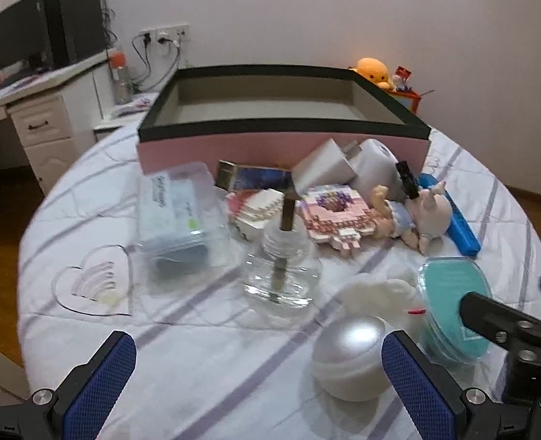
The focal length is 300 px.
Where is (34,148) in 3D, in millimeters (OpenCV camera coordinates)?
(-970, -326, 923)

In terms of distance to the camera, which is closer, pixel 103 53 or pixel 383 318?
pixel 383 318

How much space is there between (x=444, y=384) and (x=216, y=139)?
23.3cm

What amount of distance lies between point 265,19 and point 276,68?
0.983m

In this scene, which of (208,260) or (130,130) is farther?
(130,130)

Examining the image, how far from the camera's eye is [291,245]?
0.154 meters

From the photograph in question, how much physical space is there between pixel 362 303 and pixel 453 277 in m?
0.070

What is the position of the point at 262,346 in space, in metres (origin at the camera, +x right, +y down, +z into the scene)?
(-0.004, 0.069, 0.152)

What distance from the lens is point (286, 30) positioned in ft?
3.822

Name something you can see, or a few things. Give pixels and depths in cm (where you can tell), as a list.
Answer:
- monitor (18, 41)
- blue case (459, 225): 22.2 cm
- pink block model (336, 215): 20.9 cm
- clear plastic case (182, 220)
- teal case (454, 311): 14.0 cm
- doll (408, 215): 21.6 cm

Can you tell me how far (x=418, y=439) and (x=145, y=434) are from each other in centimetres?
14.1

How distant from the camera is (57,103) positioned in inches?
32.49

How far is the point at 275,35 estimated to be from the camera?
1.184 metres

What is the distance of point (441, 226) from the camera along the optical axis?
21.2 centimetres

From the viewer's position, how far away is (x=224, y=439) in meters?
0.111

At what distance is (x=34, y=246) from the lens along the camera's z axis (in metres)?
0.196

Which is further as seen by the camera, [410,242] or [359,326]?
[410,242]

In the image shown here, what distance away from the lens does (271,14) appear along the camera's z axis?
1.115 meters
